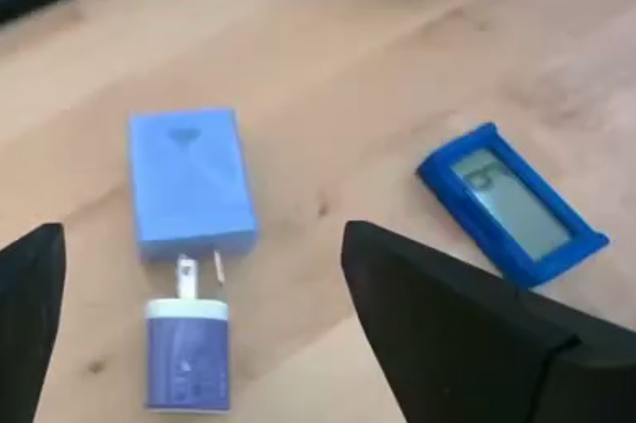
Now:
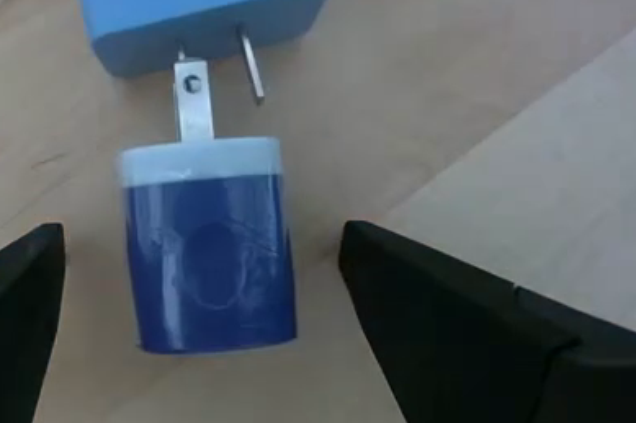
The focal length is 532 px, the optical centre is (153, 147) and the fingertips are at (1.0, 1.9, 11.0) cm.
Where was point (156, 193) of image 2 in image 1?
[164, 323]
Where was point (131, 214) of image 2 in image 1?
[150, 332]
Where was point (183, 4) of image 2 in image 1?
[186, 231]
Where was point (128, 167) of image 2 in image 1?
[151, 308]
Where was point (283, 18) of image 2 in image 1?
[236, 245]
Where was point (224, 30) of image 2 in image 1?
[205, 246]
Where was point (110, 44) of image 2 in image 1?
[146, 245]
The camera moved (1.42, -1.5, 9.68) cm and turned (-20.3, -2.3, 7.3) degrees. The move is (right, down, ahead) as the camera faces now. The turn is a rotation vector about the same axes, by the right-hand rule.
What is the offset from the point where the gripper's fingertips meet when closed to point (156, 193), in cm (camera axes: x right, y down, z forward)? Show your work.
Match in image 1: (164, 323)
Lens distortion: small
Without the rotation = (164, 323) rotated by (20.3, 2.3, -7.3) degrees = (194, 125)
Shift in y = 125 - 193 = -68 px
Pixels from centre = 125 - 147 = -22 px
Depth = (focal length × move down - pixels from centre × move ahead) / shift = (532 × (-1.5) - (-22) × 9.68) / (-68) = (-798 - (-212.96)) / (-68) = -585.04 / (-68) = 8.6 cm
Right of the camera = (x - centre x) × depth / focal length = (156 - 153) × 8.6 / 532 = 0.0 cm
Down from the camera = (y - centre y) × depth / focal length = (193 - 147) × 8.6 / 532 = 0.7 cm
From the fingertips = (right, down, depth) - fingertips = (0.0, 0.7, 8.6) - (1.0, 1.9, 11.0) = (-1.0, -1.2, -2.4) cm
Between the fingers? no
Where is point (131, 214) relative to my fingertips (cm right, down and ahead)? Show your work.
Match in image 1: (150, 332)
Lens distortion: small
Without the rotation = (150, 332) rotated by (20.3, 2.3, -7.3) degrees = (182, 135)
Shift in y = 135 - 214 = -79 px
Pixels from centre = 135 - 147 = -12 px
Depth = (focal length × move down - pixels from centre × move ahead) / shift = (532 × (-1.5) - (-12) × 9.68) / (-79) = (-798 - (-116.16)) / (-79) = -681.84 / (-79) = 8.6 cm
Right of the camera = (x - centre x) × depth / focal length = (131 - 153) × 8.6 / 532 = -0.4 cm
Down from the camera = (y - centre y) × depth / focal length = (214 - 147) × 8.6 / 532 = 1.1 cm
From the fingertips = (right, down, depth) - fingertips = (-0.4, 1.1, 8.6) - (1.0, 1.9, 11.0) = (-1.4, -0.8, -2.4) cm
Between the fingers? maybe
